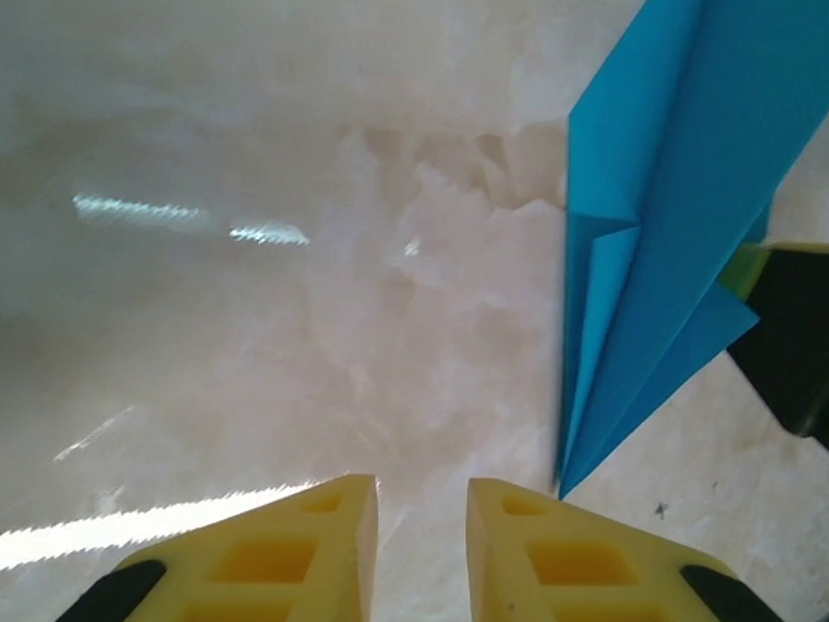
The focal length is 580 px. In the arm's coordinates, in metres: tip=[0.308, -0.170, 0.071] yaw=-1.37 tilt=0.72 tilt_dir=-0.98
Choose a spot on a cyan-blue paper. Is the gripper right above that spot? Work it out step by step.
Cyan-blue paper: at (742, 49)
Going straight down, the gripper lands at: (269, 397)
Gap right in the image: about 0.161 m
Gap up in the image: about 0.094 m
Image right, in the arm's axes = (cos(yaw), sin(yaw)) = (cos(-1.37), sin(-1.37)) = (0.199, -0.980)
Image up, in the arm's axes = (-sin(yaw), cos(yaw)) = (0.980, 0.199)
Move = gap right * image right + gap up * image up = 0.161 * (0.199, -0.980) + 0.094 * (0.980, 0.199) = (0.124, -0.139) m
Target = tip + move = (0.308, -0.170) + (0.124, -0.139) = (0.432, -0.309) m
Distance to move = sqrt(0.124^2 + (-0.139)^2) = 0.186 m
Lined up (within 0.02 m)? 0.186 >= 0.02, so no
